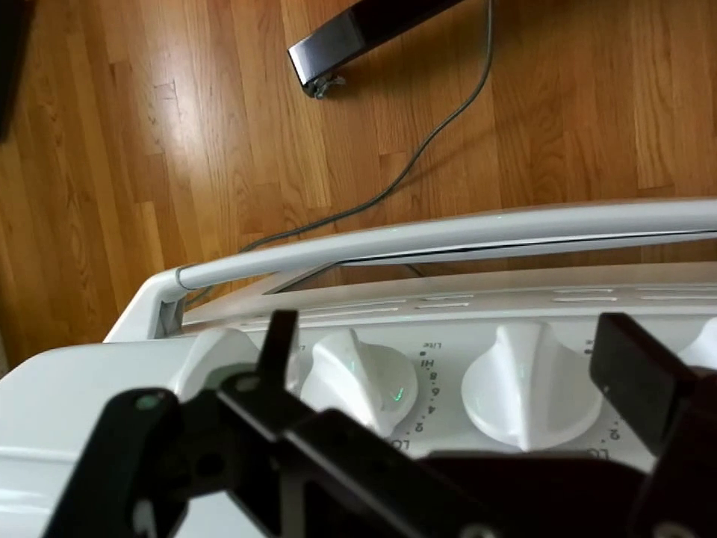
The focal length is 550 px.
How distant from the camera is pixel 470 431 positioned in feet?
0.705

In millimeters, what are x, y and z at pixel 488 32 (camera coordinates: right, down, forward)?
(237, -434, 1016)

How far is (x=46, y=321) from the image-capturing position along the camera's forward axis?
1.540 metres

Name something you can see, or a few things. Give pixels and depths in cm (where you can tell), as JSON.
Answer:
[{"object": "oven door handle", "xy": [500, 228], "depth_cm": 29.6}, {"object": "cable", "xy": [410, 164]}]

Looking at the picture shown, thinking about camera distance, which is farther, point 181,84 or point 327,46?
point 181,84

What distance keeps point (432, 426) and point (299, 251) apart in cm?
15.3

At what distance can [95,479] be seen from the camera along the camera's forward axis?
0.282 ft

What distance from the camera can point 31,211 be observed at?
1503 millimetres

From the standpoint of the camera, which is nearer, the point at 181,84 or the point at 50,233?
the point at 181,84

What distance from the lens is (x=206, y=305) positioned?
482 mm

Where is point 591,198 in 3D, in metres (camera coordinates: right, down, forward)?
(0.424, -0.128, 1.014)

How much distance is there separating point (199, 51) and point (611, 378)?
1278 mm

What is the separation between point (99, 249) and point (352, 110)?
790 mm

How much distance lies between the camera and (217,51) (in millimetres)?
1218

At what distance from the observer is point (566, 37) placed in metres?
0.978

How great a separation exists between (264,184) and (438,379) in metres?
1.045

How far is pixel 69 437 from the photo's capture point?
26.6 centimetres

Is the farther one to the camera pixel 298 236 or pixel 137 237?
pixel 137 237
